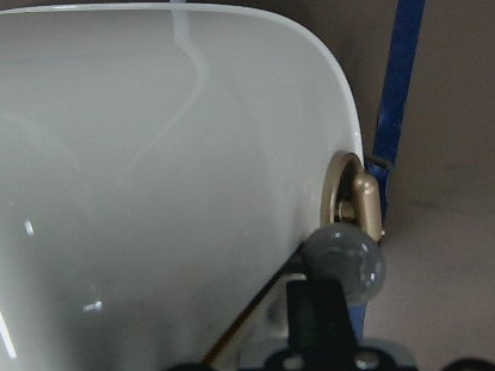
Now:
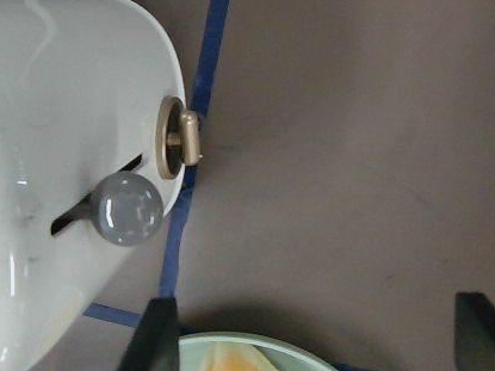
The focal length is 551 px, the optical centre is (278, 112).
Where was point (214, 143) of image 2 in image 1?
[406, 199]
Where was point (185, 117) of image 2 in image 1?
[361, 184]
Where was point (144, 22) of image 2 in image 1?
[309, 48]
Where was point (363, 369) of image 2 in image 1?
out of view
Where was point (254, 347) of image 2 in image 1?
out of view
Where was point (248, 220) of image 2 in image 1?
[453, 300]
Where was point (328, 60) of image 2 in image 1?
out of view
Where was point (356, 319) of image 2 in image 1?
out of view
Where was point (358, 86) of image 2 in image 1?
out of view
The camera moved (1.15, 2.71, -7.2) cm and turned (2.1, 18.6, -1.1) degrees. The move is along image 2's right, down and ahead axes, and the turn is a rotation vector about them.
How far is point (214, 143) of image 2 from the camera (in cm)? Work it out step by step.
Match in image 1: (406, 199)
Lens distortion: small
With the camera's turn undone = (406, 199) rotated by (-2.1, -18.6, 1.1) degrees = (223, 219)
Parallax in y = 219 − 143 = 76 px
Pixels from centre = 219 − 112 = 107 px
Depth = (focal length × move down − pixels from centre × move ahead) ÷ parallax = (551 × 2.71 − 107 × (-7.2)) ÷ 76 = (1493.21 − (-770.4)) ÷ 76 = 2263.61 ÷ 76 = 29.8 cm
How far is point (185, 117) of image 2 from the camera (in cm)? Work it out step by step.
Match in image 1: (361, 184)
Lens distortion: small
With the camera's turn undone = (361, 184) rotated by (-2.1, -18.6, 1.1) degrees = (179, 205)
Parallax in y = 205 − 117 = 88 px
Pixels from centre = 205 − 112 = 93 px
Depth = (focal length × move down − pixels from centre × move ahead) ÷ parallax = (551 × 2.71 − 93 × (-7.2)) ÷ 88 = (1493.21 − (-669.6)) ÷ 88 = 2162.81 ÷ 88 = 24.6 cm
